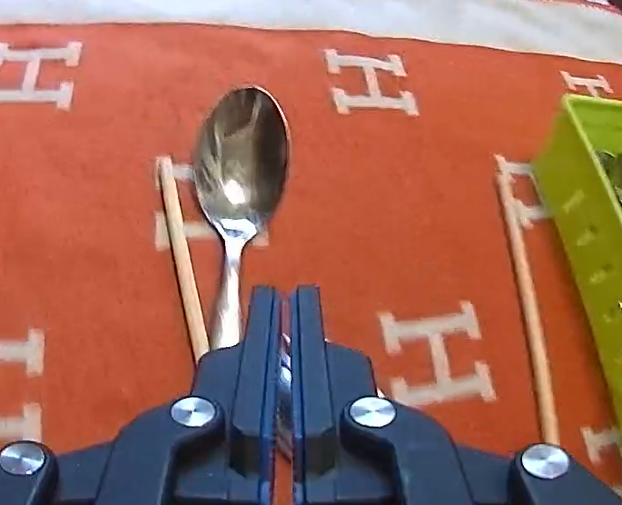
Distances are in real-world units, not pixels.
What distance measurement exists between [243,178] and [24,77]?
4.69 inches

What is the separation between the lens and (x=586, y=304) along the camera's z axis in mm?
251

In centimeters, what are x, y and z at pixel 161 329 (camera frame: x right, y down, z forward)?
(-5.5, 2.9, 20.0)

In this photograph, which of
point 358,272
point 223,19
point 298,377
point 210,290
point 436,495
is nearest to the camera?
point 436,495

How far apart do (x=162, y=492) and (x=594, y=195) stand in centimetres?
23.6

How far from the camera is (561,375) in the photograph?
0.234m

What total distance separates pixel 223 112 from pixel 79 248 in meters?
0.085

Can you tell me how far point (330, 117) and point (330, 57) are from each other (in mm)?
44

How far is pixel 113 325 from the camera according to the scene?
196 mm

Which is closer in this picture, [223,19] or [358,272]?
[358,272]

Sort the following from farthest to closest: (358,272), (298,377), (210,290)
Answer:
(358,272)
(210,290)
(298,377)

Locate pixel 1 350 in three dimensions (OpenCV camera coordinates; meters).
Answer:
(-0.110, 0.040, 0.178)

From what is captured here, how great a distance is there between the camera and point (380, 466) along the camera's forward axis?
0.259 feet

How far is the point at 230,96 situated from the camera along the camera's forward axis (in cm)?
23.5

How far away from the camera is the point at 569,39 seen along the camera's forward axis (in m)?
0.368

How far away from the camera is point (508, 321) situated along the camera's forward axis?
0.240m

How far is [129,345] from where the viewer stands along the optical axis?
0.637 feet

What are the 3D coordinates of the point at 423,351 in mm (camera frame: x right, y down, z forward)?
(46, 41, 224)

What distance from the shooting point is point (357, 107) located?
275 mm

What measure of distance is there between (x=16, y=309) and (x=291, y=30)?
0.668 ft

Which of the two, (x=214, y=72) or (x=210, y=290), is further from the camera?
(x=214, y=72)

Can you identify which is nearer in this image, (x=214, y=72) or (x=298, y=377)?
(x=298, y=377)

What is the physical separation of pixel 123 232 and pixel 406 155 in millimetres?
139
